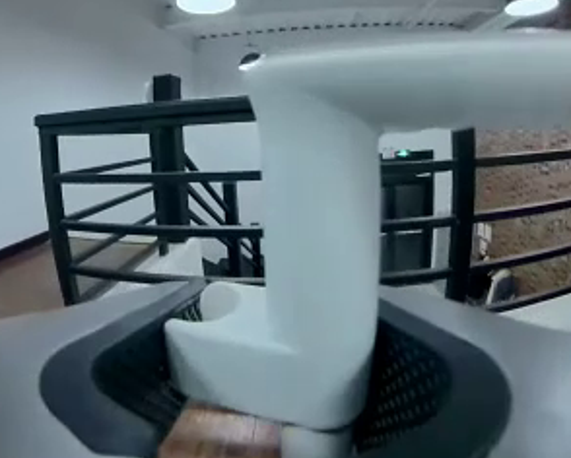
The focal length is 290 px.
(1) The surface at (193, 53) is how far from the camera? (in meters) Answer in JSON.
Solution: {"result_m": 4.84}
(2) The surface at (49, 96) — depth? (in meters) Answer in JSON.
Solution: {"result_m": 1.99}
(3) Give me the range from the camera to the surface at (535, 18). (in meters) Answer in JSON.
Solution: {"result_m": 2.70}
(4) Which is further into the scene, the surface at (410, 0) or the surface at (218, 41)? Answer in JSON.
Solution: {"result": "surface at (218, 41)"}
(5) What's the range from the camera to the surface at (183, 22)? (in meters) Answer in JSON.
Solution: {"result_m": 3.58}
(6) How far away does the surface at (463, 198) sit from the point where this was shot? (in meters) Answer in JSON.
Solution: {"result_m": 0.84}
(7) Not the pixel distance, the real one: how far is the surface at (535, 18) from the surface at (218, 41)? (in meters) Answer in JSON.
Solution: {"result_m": 5.63}
